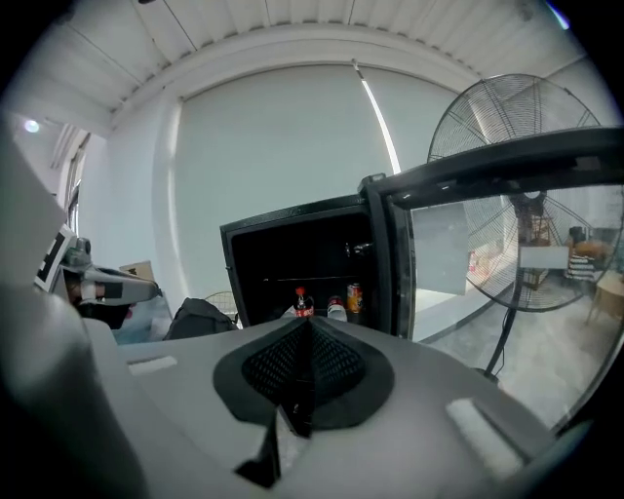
How far into the scene is the soda bottle located at x=301, y=303, counting from the camera? Reply in plain English.
The soda bottle located at x=301, y=303 sits about 16.8in away.
What's the distance to the surface at x=194, y=217 from the camera position? Reply in plain English.
Roughly 36.7in.
Looking at this photo, what's the depth of the surface at x=420, y=190? Reply in plain English.
Depth: 5.2in.
What is the Euclidean distance between the soda bottle located at x=301, y=303 and the surface at x=420, y=190? Reply in plain English.
approx 15.9in
Which sits further from the lens, the surface at x=231, y=151 or the surface at x=380, y=250? Reply in plain English.
The surface at x=231, y=151 is the more distant one.
Please compute the straight-line distance between the surface at x=241, y=201 and the surface at x=194, y=217. Reply in plain English.
Just about 16.2in.
How distant is the surface at x=380, y=250 from the surface at x=381, y=115? Reply in plain English.
51.7in or so.
what's the real distance the surface at x=229, y=296 to the surface at x=231, y=151
Reply in plain English.
I get 39.7in.
